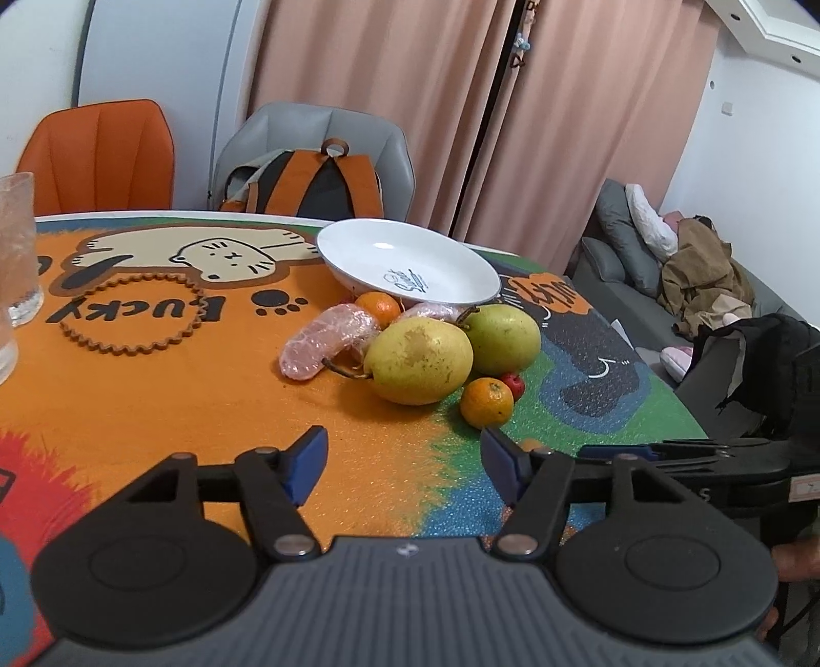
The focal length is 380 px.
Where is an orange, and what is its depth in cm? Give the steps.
Location: (485, 404)
Opposite edges: (459, 406), (513, 398)
Span in pixels = √((513 - 459)² + (406 - 398)²) = 55 px
True span ≈ 3.9 cm
Depth = focal length × true span / span in pixels = 380 × 3.9 / 55 = 26.9 cm
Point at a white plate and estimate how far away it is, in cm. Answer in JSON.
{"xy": [411, 262], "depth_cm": 46.8}
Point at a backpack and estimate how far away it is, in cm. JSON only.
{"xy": [297, 183], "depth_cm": 71.9}
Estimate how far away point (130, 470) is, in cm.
16.6
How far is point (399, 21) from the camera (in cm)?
110.5
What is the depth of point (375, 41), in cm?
114.7
